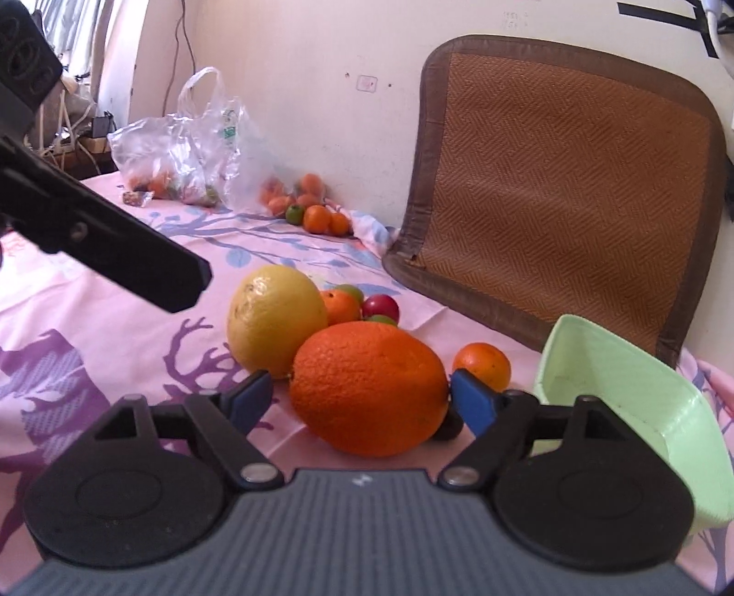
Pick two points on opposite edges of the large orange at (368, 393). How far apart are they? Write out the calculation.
Actual size ~ 6.3 cm
Edge pixels: (363, 457), (374, 321)
Apparent size = sqrt((374 - 363)**2 + (457 - 321)**2) = 136 px
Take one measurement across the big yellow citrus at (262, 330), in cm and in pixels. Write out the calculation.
Actual size ~ 6.0 cm
Edge pixels: (237, 361), (307, 276)
Apparent size = sqrt((307 - 237)**2 + (361 - 276)**2) = 110 px
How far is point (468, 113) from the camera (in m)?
0.34
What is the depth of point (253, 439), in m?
0.15
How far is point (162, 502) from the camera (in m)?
0.04
